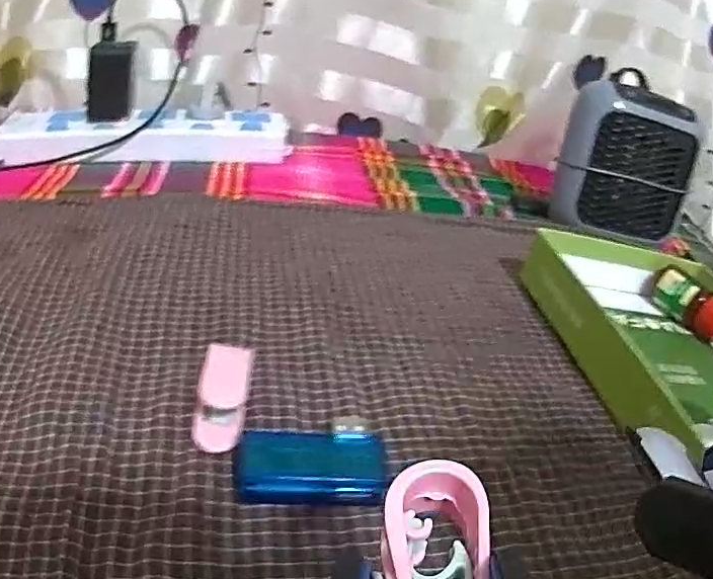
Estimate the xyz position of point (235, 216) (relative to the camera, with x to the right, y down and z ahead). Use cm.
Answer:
(-7.8, -4.9, 40.0)

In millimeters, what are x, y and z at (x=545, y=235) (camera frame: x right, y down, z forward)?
(112, -35, 365)

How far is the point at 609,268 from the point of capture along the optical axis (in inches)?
15.31

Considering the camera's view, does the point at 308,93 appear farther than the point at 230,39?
Yes

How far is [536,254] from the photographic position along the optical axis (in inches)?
14.13

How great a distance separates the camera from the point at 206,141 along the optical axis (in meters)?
0.481

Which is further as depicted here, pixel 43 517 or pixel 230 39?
pixel 230 39

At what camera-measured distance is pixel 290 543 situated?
188mm

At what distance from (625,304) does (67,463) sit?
33.6 centimetres

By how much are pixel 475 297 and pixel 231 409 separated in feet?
0.621

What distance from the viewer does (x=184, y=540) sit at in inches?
7.17

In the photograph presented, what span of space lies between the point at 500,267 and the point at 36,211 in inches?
12.04

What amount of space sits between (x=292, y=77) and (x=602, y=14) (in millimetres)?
301

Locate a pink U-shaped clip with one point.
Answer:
[439,531]

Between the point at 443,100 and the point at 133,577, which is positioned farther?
the point at 443,100

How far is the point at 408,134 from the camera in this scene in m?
0.615

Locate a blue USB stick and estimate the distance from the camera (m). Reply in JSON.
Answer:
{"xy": [314, 465], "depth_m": 0.204}

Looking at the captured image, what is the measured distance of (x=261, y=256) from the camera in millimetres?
356

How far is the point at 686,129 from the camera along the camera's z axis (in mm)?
428

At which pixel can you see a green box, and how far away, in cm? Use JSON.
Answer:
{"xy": [585, 318], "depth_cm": 30.3}
